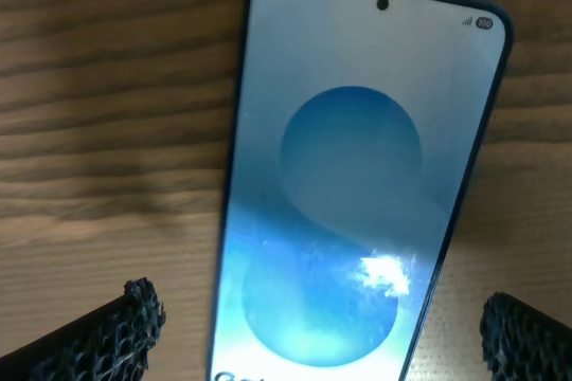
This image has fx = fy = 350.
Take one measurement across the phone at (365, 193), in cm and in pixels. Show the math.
True size ≈ 7.8 cm
Edges: (229, 178), (460, 204)
Size in the image = √((460 − 229)² + (204 − 178)²) = 232 px
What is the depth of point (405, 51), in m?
0.102
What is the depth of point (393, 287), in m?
0.123
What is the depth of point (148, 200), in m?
0.124
